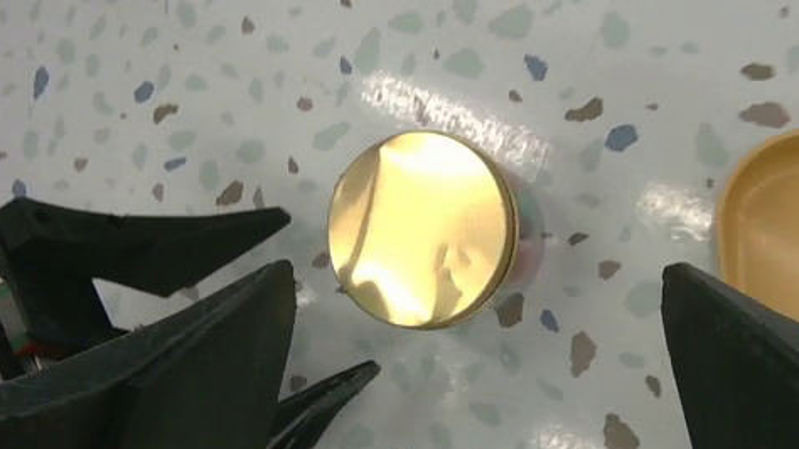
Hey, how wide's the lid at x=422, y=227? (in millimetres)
Around 83 mm.
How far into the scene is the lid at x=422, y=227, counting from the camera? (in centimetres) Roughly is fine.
Around 27 cm.
